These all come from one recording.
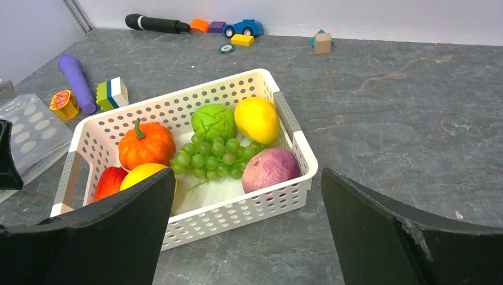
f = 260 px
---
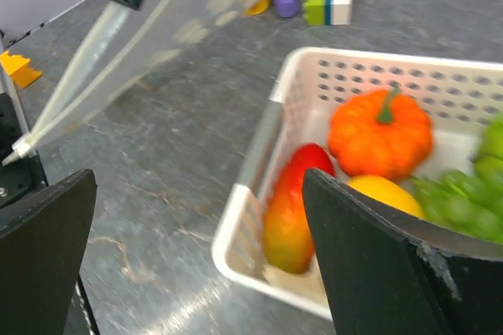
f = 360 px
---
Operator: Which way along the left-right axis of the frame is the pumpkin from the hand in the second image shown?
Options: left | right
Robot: right
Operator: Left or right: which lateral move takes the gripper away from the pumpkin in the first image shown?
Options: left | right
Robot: right
